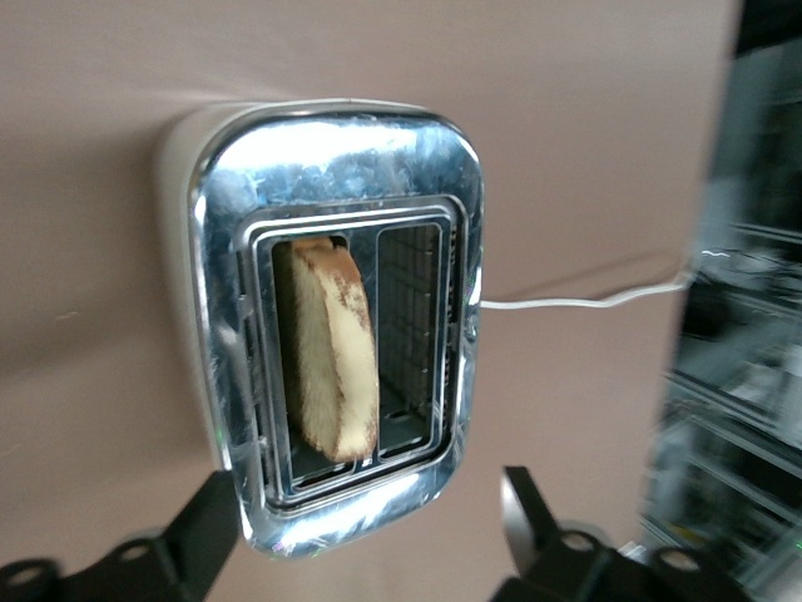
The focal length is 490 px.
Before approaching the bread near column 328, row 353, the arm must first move 21 millimeters left and 33 millimeters up.
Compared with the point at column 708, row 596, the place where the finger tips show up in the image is higher.
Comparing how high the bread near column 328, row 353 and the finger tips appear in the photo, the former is higher.
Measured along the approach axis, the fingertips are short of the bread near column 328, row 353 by 47 millimeters.
